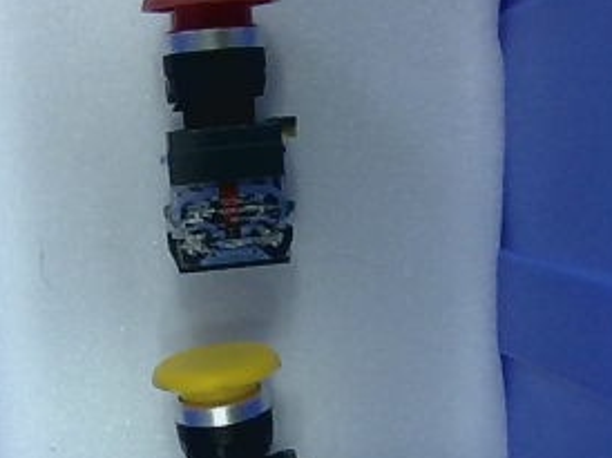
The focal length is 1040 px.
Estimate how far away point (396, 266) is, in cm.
32.7
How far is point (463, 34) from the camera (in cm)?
31.3
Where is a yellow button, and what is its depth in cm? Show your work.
Pixel: (213, 376)
Edges: (153, 381), (275, 369)
Span in pixels = √((275 − 153)² + (381 − 369)²) = 123 px
Actual span ≈ 3.6 cm
Distance from the camera = focal length × actual span / span in pixels = 1040 × 3.6 / 123 = 30.4 cm
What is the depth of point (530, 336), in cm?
30.4
